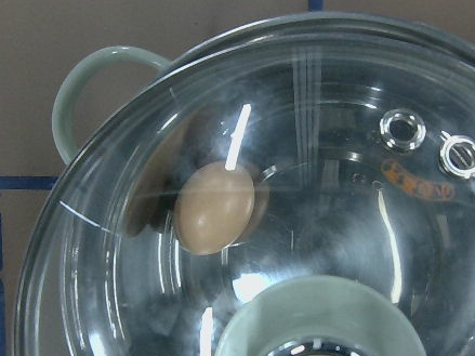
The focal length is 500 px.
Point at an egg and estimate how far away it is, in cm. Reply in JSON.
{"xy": [213, 210], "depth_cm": 27.4}
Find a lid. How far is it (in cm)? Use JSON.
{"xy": [379, 161], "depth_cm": 27.2}
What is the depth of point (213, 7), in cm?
34.1
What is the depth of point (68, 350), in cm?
21.6
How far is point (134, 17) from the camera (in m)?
0.349
